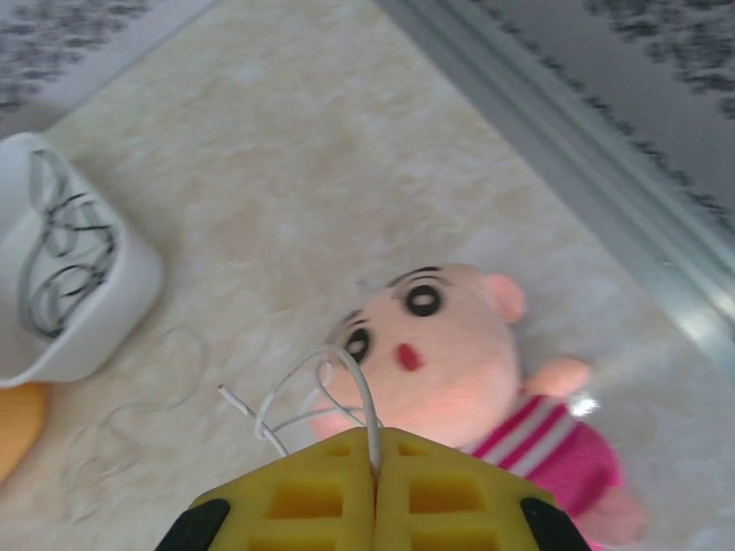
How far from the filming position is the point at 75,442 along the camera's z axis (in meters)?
0.381

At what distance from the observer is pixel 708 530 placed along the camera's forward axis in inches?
9.50

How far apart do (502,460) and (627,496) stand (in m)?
0.058

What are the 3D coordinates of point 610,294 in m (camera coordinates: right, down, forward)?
(0.159, 0.009, 0.294)

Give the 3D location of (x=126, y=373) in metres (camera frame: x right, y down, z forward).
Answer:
(-0.208, 0.081, 0.387)

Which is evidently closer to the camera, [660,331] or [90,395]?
[660,331]

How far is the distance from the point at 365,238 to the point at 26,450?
0.349 metres

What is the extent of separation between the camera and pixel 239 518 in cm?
5.9

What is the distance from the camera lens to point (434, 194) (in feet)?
1.164

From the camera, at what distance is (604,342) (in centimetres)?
28.6

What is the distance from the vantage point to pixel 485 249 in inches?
12.94

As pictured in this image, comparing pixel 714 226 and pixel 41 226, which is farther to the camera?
pixel 41 226

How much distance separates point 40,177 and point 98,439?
0.287 m

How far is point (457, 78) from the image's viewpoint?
401 millimetres

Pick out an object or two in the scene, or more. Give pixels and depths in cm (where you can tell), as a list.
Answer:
- white cable (345, 365)
- plush doll (459, 344): 22.7 cm

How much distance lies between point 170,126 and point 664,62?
1.438 feet

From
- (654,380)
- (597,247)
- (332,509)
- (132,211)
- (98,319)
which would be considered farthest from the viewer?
(132,211)

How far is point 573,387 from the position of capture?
0.232 metres
